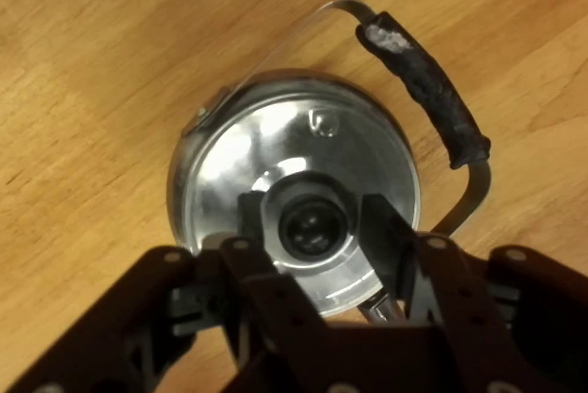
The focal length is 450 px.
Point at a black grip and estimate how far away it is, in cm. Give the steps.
Position in the image: (385, 39)
Endpoints: (374, 18), (477, 161)
Apparent span = √((477 − 374)² + (161 − 18)²) = 176 px
Physical span ≈ 7.4 cm
Distance = focal length × physical span / apparent span = 450 × 7.4 / 176 = 18.9 cm
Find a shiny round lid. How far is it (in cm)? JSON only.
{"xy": [301, 125], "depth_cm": 16.8}
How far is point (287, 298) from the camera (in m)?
0.095
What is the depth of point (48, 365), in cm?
8.2
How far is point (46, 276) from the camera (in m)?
0.264
